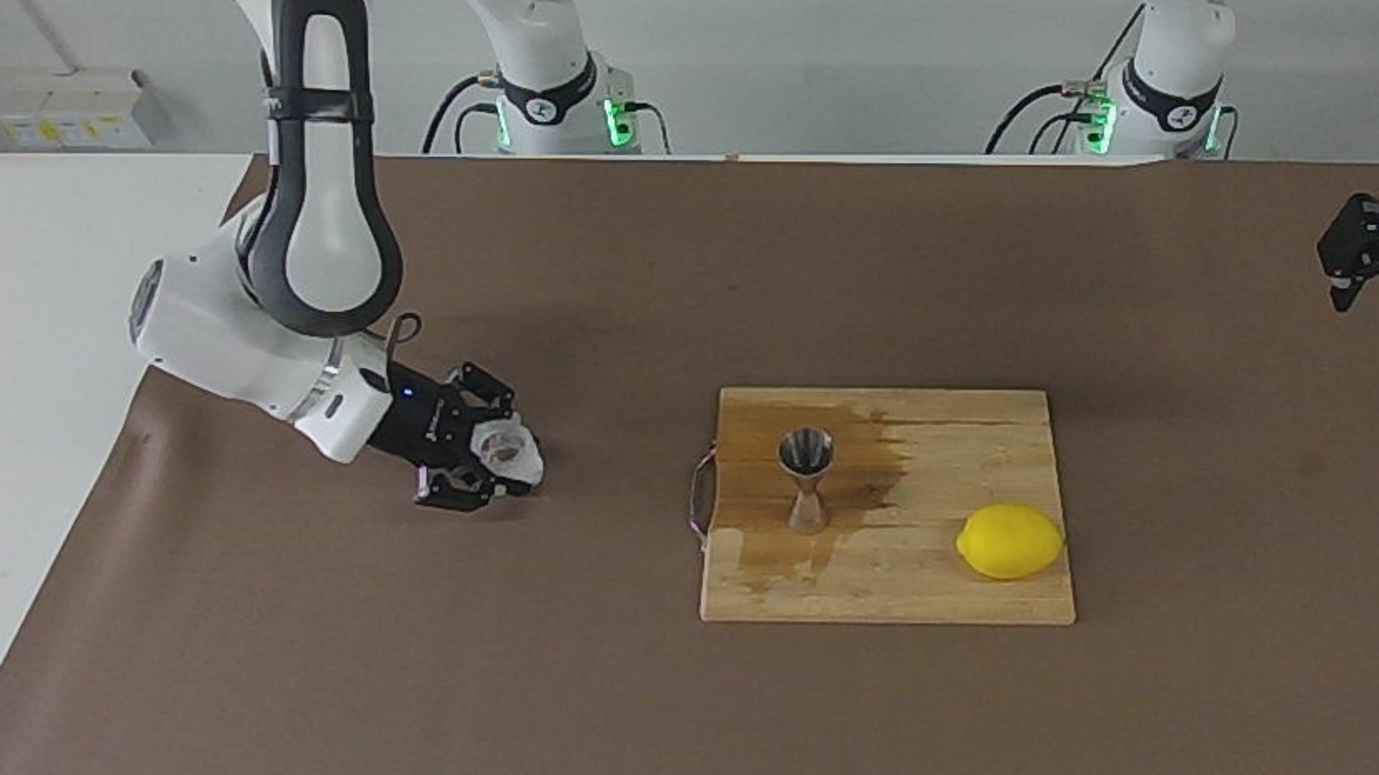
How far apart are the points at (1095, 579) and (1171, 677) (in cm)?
10.4
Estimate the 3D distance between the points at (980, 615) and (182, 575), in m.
0.716
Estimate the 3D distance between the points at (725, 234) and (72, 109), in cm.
146.7
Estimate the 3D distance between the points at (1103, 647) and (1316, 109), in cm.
152.7
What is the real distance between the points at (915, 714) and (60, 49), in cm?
195.2
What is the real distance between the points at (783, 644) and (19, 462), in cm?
76.3
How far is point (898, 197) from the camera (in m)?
1.216
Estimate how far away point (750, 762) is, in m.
0.833
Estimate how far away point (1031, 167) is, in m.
1.248
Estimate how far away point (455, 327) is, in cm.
109.1
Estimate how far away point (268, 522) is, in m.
0.952
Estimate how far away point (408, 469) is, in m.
0.989
